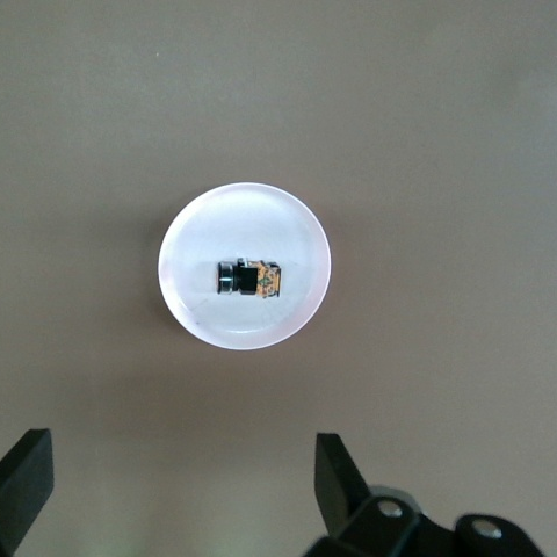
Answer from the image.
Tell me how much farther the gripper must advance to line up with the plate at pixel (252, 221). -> Estimated 33.2 centimeters.
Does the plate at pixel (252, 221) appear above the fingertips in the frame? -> Yes.
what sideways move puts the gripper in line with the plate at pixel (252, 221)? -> About 5.1 centimeters to the right, I think.
